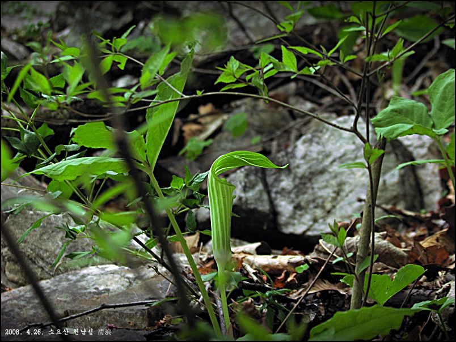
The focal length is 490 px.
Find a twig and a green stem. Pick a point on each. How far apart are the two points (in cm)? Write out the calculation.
Twig: at (310, 285), depth ≈ 64.8 cm
Green stem: at (189, 259), depth ≈ 54.7 cm
Gap across the image ≈ 16.0 cm
Depth gap = 64.8 - 54.7 = 10.1 cm
Total distance = sqrt(gap across the image^2 + depth gap^2) = sqrt(16.0^2 + 10.1^2) = 18.9 cm
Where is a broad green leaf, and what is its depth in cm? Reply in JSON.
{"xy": [165, 111], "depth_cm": 55.4}
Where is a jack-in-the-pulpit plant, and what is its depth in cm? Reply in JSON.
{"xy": [226, 206], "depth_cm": 55.7}
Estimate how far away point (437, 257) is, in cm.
85.8
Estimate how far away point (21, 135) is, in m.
0.566
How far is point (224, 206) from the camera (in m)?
0.555
